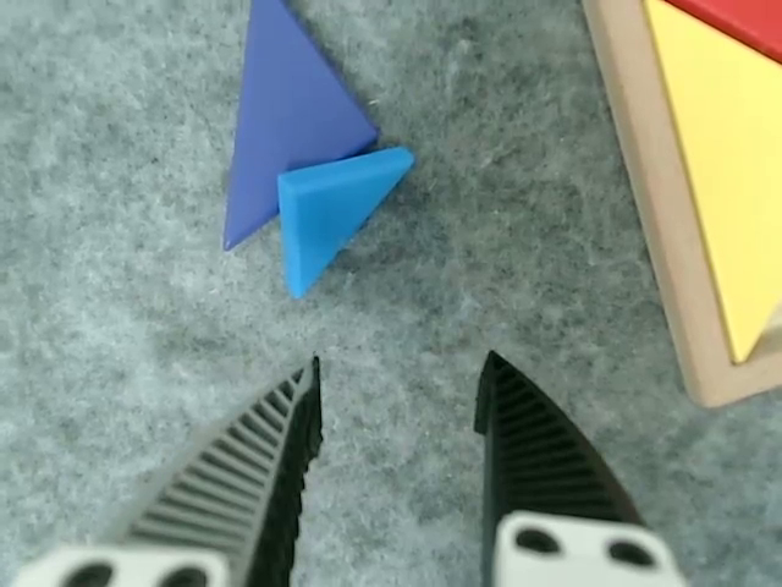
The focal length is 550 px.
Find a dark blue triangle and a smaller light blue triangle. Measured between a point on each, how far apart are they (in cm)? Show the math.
Dark blue triangle: at (299, 119), depth ≈ 13.7 cm
Smaller light blue triangle: at (330, 198), depth ≈ 13.3 cm
Difference in the image plane ≈ 2.2 cm
Depth difference = 13.7 - 13.3 = 0.4 cm
Total distance = √(difference in the image plane² + depth difference²) = √(2.2² + 0.4²) = 2.2 cm
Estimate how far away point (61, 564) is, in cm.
6.8
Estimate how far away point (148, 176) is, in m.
0.148
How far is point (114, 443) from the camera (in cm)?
16.1
